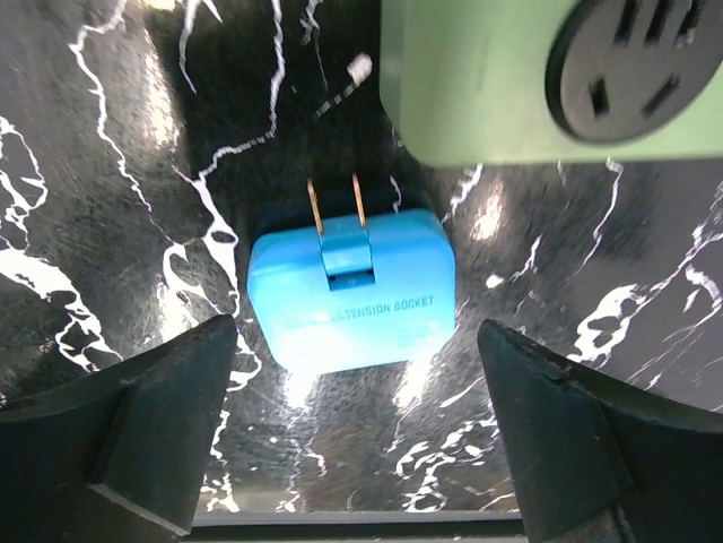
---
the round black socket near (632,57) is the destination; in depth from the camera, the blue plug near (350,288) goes closer
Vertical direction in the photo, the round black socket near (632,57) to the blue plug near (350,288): down.
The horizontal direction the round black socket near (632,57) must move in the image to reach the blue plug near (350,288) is left.
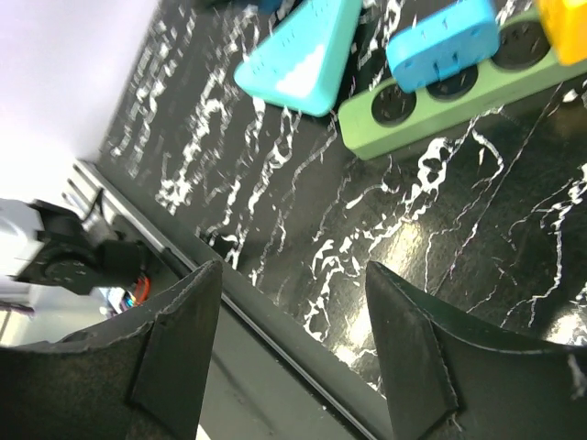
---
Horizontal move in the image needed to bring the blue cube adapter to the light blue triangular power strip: left.
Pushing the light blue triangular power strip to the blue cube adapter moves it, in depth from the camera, closer
